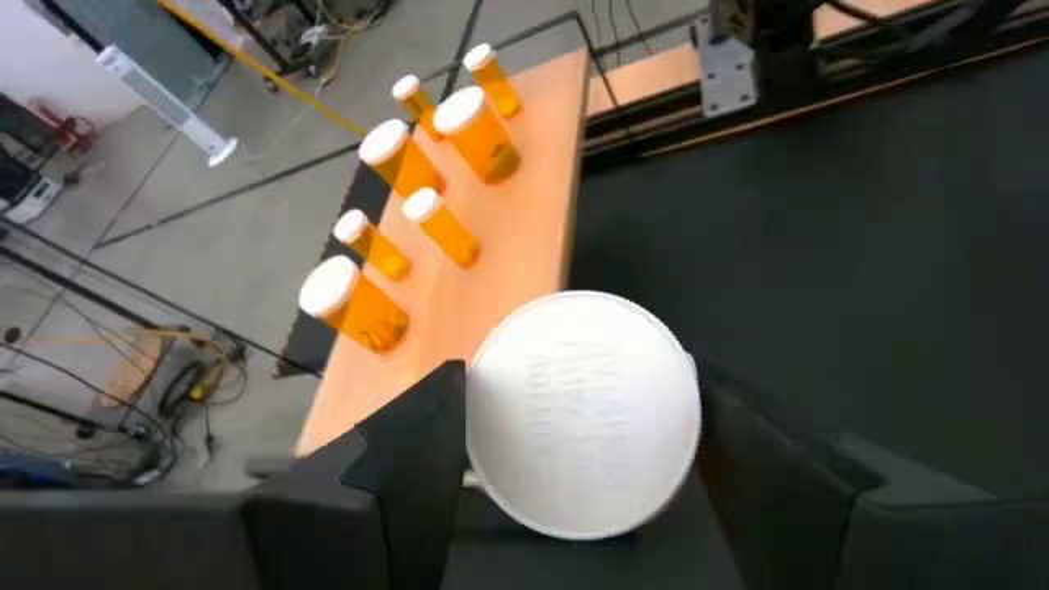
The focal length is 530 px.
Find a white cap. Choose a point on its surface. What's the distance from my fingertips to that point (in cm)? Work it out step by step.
Where the fingertips would meet: at (578, 393), depth ≈ 11.0 cm
White cap: at (330, 284), depth ≈ 35.6 cm
Ahead = object depth - fingertip depth = 35.6 - 11.0 = 24.6 cm
Right of the fingertips ≈ -14.3 cm
Down from the fingertips ≈ -3.0 cm
Distance = √(ahead² + right² + down²) = √(24.6² + (-14.3)² + (-3.0)²) = 28.6 cm
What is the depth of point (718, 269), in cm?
46.8
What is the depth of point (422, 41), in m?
3.409
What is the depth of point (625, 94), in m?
0.649
